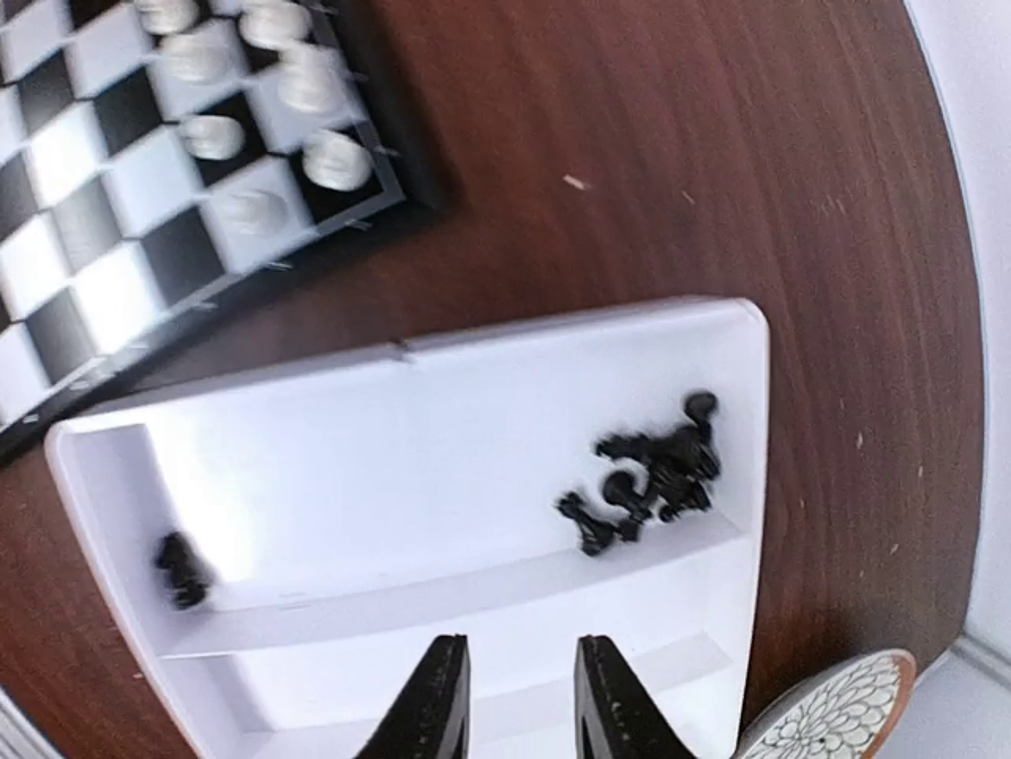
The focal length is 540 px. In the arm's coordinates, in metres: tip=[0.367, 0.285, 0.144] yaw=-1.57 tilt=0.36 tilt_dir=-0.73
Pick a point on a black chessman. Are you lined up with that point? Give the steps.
Black chessman: at (594, 530)
Spot straight below the gripper: (443, 469)
Offset right in the image ≈ 0.061 m
Offset up in the image ≈ -0.031 m
Image right, in the arm's axes = (cos(yaw), sin(yaw)) = (cos(-1.57), sin(-1.57)) = (0.001, -1.000)
Image up, in the arm's axes = (-sin(yaw), cos(yaw)) = (1.000, 0.001)
Move = offset right × image right + offset up × image up = 0.061 × (0.001, -1.000) + (-0.031) × (1.000, 0.001) = (-0.031, -0.061) m
New position = tip + move = (0.367, 0.285) + (-0.031, -0.061) = (0.336, 0.224) m
Length of the move = √((-0.031)² + (-0.061)²) = 0.068 m
Lined up (within 0.02 m)? 0.068 ≥ 0.02, so no
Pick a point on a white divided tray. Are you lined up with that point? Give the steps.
White divided tray: at (364, 497)
Spot straight below the gripper: (443, 469)
Offset right in the image ≈ -0.034 m
Offset up in the image ≈ -0.009 m
Image right, in the arm's axes = (cos(yaw), sin(yaw)) = (cos(-1.57), sin(-1.57)) = (0.001, -1.000)
Image up, in the arm's axes = (-sin(yaw), cos(yaw)) = (1.000, 0.001)
Move = offset right × image right + offset up × image up = -0.034 × (0.001, -1.000) + (-0.009) × (1.000, 0.001) = (-0.009, 0.034) m
New position = tip + move = (0.367, 0.285) + (-0.009, 0.034) = (0.358, 0.319) m
Length of the move = √((-0.009)² + 0.034²) = 0.035 m
Lined up (within 0.02 m)? 0.035 ≥ 0.02, so no
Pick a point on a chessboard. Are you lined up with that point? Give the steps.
Chessboard: at (138, 236)
Spot straight below the gripper: (443, 469)
Offset right in the image ≈ -0.113 m
Offset up in the image ≈ 0.098 m
Image right, in the arm's axes = (cos(yaw), sin(yaw)) = (cos(-1.57), sin(-1.57)) = (0.001, -1.000)
Image up, in the arm's axes = (-sin(yaw), cos(yaw)) = (1.000, 0.001)
Move = offset right × image right + offset up × image up = -0.113 × (0.001, -1.000) + 0.098 × (1.000, 0.001) = (0.098, 0.113) m
New position = tip + move = (0.367, 0.285) + (0.098, 0.113) = (0.465, 0.398) m
Length of the move = √(0.098² + 0.113²) = 0.150 m
Lined up (within 0.02 m)? 0.150 ≥ 0.02, so no
